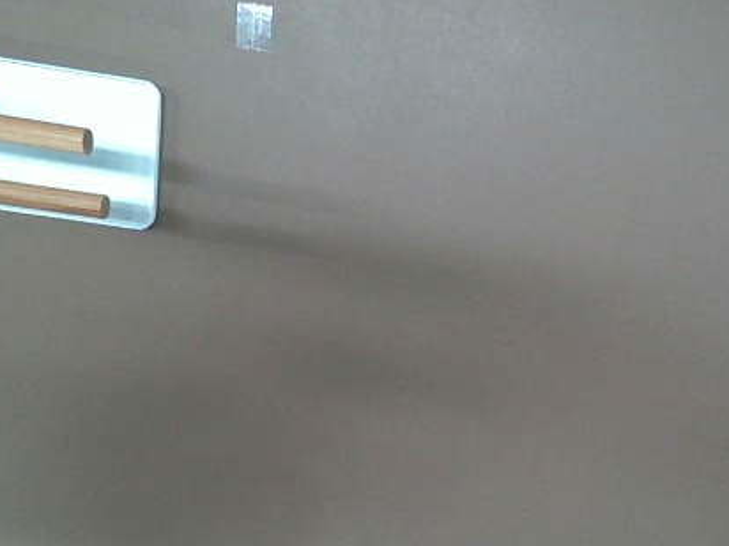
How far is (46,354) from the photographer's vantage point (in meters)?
0.554

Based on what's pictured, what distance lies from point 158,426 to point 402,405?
200 millimetres

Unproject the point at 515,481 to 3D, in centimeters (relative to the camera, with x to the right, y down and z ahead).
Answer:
(13.0, 17.9, 56.7)

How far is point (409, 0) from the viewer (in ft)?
1.616

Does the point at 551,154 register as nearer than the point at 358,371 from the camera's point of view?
Yes

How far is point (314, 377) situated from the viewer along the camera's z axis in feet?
1.812

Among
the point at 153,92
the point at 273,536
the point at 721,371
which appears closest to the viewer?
the point at 153,92

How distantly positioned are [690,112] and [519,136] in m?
0.129

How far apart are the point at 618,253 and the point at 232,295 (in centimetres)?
30.2

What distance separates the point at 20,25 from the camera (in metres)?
0.504

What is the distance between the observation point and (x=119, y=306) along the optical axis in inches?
21.41

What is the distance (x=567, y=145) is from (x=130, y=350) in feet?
1.222

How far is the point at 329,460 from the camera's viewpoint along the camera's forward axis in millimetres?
567

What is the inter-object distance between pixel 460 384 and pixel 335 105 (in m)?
0.237

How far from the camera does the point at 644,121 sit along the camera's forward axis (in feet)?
1.653

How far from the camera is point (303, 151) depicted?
1.693ft

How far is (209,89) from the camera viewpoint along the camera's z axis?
50.9 cm

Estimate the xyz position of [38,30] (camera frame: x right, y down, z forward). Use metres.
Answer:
(-0.225, -0.167, 0.504)

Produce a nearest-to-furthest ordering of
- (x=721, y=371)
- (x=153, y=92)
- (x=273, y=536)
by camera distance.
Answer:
(x=153, y=92), (x=721, y=371), (x=273, y=536)

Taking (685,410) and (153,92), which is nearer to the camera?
(153,92)

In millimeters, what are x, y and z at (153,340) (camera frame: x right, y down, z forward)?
(-165, 54, 549)

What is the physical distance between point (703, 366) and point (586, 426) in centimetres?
10.8

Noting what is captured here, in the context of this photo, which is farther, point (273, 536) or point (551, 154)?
point (273, 536)
